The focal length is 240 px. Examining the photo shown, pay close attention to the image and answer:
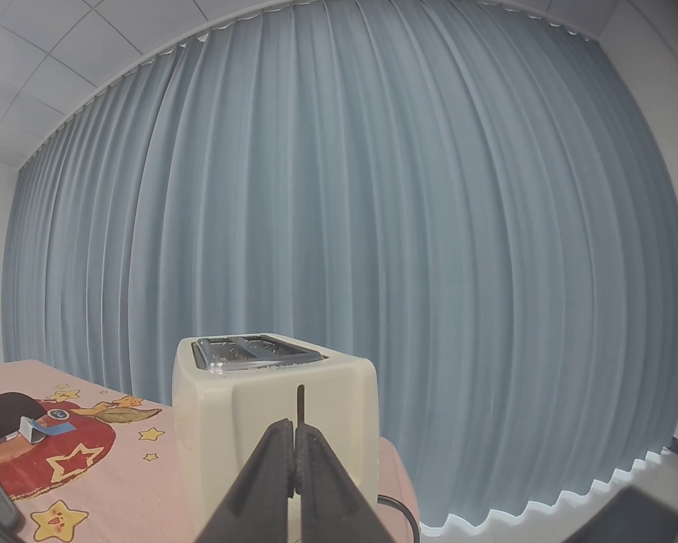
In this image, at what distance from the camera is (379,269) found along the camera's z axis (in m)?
0.838

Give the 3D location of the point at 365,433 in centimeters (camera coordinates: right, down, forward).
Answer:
(2.0, 9.9, 13.2)

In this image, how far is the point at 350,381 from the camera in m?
0.134

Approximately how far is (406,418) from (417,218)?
0.691 m

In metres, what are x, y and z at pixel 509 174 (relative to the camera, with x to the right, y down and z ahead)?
(0.639, -0.369, 0.809)

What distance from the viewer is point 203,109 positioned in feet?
3.332

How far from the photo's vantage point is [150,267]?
0.916 meters

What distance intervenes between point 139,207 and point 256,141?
0.653 metres

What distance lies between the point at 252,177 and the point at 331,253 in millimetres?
446

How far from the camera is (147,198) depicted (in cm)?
94.7

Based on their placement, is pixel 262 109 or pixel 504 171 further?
pixel 262 109

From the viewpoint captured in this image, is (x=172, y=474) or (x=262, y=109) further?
(x=262, y=109)

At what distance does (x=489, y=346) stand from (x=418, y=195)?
0.575 m

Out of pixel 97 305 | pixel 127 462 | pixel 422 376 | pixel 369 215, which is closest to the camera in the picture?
pixel 127 462

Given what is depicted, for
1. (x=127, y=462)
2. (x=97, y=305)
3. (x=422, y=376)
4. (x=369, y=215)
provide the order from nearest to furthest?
1. (x=127, y=462)
2. (x=422, y=376)
3. (x=369, y=215)
4. (x=97, y=305)

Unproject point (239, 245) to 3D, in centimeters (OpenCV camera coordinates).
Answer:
(-37.2, -10.4, 86.8)

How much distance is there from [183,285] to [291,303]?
0.512 m

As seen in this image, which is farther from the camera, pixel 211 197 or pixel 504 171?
pixel 211 197

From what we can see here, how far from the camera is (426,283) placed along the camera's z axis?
2.655 ft

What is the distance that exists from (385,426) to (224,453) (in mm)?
841

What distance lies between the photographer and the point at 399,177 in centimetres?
85.8

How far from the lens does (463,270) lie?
796mm

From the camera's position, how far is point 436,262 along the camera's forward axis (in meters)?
0.816
